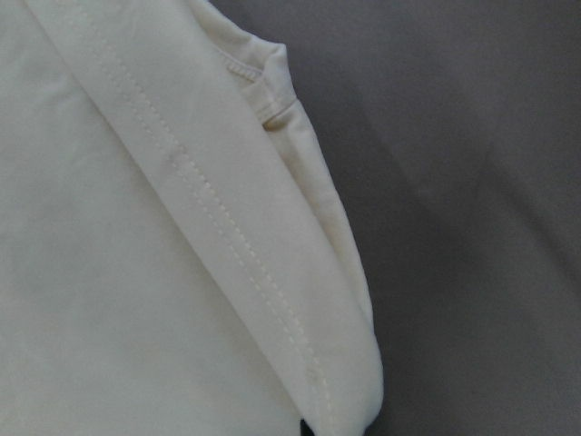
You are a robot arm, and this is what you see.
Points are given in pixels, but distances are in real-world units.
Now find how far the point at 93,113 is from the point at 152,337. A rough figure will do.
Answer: 4 inches
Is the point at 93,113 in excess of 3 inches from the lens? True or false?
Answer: true
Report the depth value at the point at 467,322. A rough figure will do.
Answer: 7 inches
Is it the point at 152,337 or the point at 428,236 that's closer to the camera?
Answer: the point at 428,236
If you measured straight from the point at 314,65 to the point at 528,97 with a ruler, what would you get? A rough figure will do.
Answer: 3 inches
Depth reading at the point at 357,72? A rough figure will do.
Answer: 6 inches
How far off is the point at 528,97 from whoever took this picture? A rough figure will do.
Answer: 6 inches
